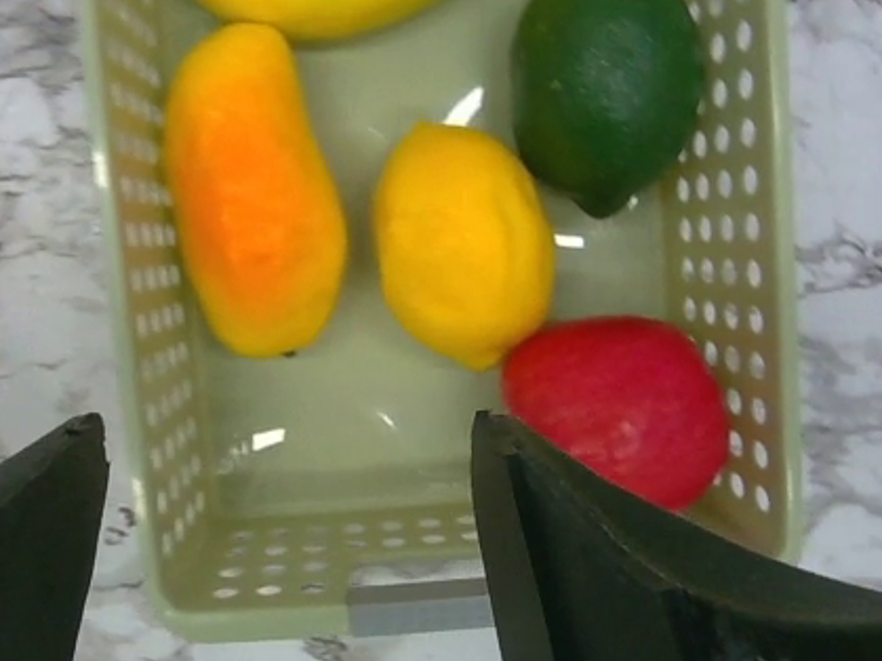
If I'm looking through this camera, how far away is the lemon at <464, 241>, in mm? Close to 273 mm.
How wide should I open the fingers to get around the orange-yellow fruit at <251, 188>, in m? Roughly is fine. That'd be about 0.06 m.
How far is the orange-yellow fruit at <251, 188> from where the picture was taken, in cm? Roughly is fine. I'd estimate 28 cm.
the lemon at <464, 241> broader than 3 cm yes
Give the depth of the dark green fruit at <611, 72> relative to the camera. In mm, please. 261 mm or so.
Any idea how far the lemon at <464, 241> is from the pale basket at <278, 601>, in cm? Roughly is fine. About 13 cm.
